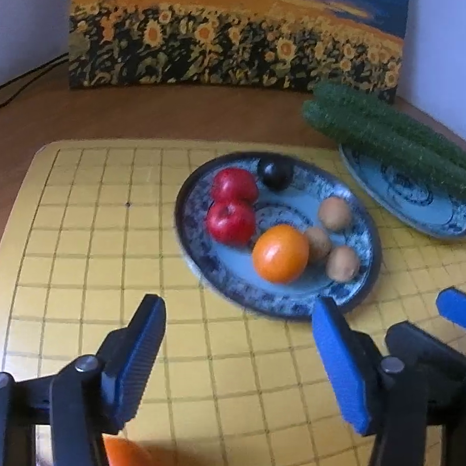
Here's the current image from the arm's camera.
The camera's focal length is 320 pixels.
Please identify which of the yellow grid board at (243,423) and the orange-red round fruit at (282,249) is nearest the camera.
The yellow grid board.
